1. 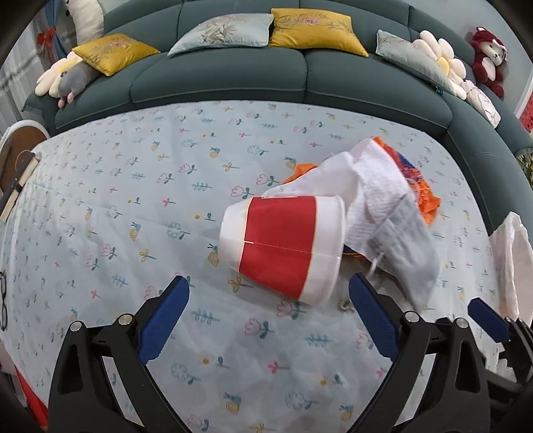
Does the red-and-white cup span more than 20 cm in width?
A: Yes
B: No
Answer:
B: No
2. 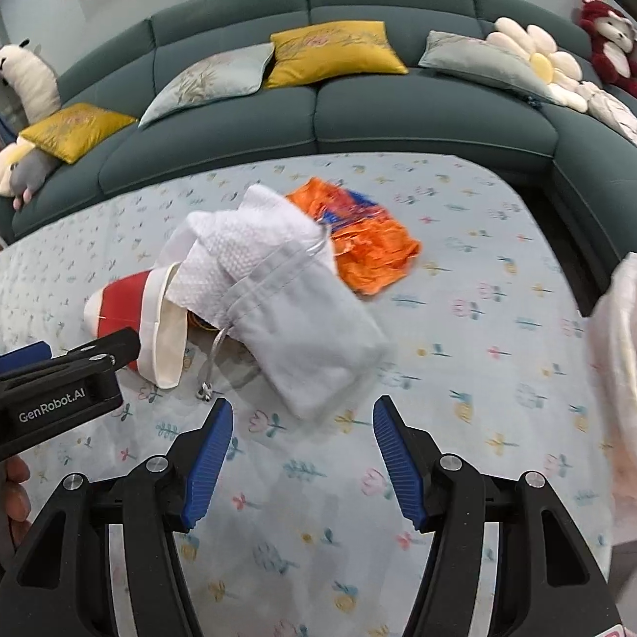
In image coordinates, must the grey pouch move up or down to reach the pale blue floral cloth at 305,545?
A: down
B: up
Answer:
A: down
